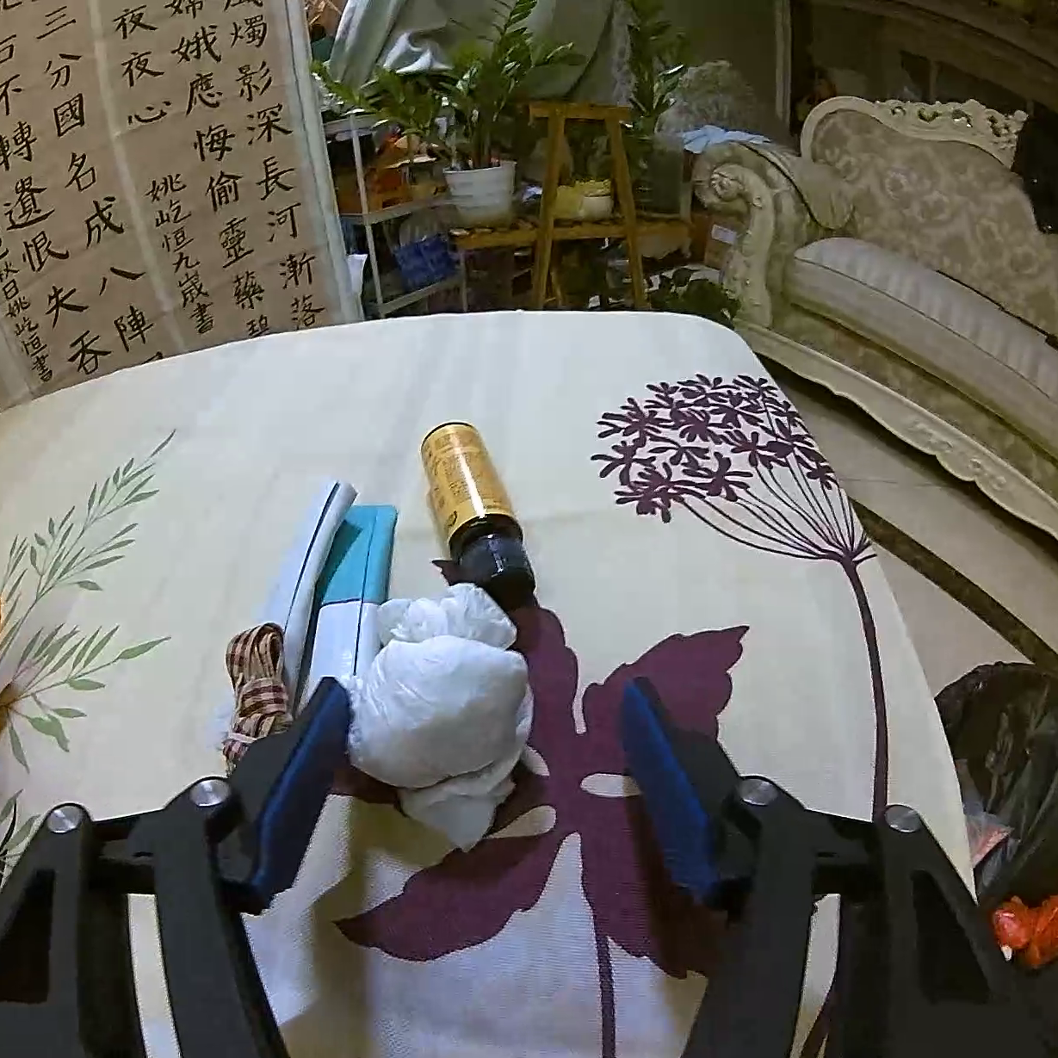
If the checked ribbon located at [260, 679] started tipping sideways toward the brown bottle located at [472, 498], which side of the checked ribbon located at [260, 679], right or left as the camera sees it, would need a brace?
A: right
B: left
A

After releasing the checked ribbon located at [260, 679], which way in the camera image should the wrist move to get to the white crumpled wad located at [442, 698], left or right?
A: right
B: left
A

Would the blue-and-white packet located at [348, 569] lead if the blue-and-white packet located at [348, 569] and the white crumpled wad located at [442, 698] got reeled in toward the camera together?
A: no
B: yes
A

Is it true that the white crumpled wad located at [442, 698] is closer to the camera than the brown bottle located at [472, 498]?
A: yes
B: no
A

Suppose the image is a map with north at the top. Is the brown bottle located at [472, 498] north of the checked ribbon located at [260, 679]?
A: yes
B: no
A

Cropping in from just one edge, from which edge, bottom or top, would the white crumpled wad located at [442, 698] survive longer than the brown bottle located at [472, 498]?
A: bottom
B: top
B

